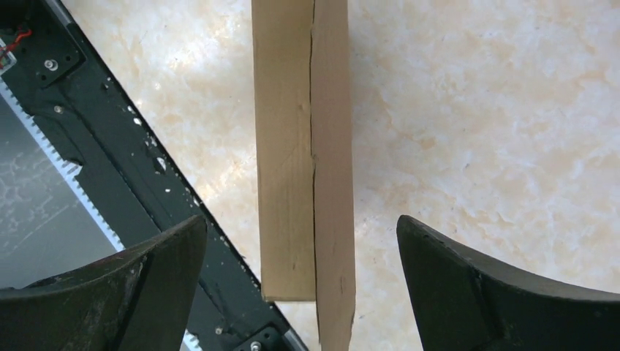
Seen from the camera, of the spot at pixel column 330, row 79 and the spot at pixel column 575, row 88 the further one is the spot at pixel column 575, row 88.
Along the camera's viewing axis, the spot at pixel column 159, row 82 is 39.6 cm out.
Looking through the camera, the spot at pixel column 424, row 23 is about 37.7 cm away.
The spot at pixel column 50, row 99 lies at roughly 39.7 cm from the camera.
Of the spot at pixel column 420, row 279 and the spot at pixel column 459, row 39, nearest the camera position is the spot at pixel column 420, row 279.
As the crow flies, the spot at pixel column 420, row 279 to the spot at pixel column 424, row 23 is 35.6 cm.
